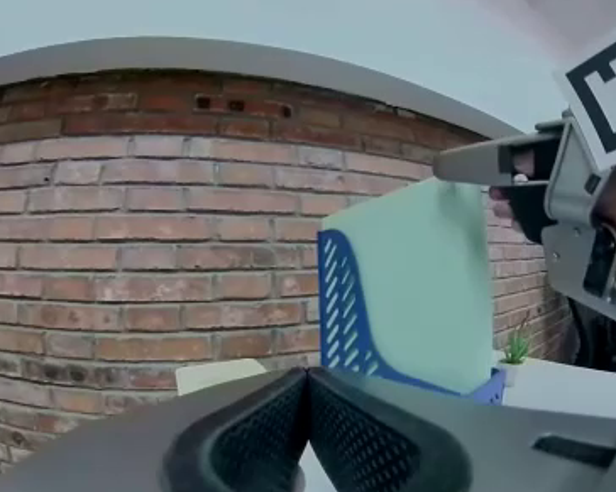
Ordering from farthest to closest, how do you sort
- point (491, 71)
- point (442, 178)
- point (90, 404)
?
point (491, 71)
point (90, 404)
point (442, 178)

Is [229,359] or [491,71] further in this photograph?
[491,71]

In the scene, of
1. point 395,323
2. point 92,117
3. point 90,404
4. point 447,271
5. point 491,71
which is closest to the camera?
point 447,271

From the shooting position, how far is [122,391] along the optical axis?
390mm

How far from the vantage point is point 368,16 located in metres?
0.49

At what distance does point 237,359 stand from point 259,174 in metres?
0.38

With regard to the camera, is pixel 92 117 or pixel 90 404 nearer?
pixel 90 404

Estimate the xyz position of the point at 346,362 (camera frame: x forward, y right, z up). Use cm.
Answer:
(32.6, 5.1, -15.8)

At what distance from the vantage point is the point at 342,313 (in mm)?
343

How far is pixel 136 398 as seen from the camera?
39.7 centimetres

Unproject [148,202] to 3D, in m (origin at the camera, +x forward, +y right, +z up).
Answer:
(0.448, -0.312, 0.086)

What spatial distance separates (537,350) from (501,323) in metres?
0.34

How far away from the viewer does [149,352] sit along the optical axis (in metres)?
0.42

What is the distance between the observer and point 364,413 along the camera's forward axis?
72 millimetres

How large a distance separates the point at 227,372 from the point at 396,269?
257 millimetres

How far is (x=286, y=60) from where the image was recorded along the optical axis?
45.5 centimetres

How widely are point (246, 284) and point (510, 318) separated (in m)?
0.88

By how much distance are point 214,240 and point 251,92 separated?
357mm

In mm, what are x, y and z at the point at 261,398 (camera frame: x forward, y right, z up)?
(81, -16, -53)

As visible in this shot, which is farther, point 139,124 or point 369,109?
point 369,109

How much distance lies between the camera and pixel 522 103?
0.71m

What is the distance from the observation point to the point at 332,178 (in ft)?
1.89

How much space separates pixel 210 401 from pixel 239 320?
1.389 ft
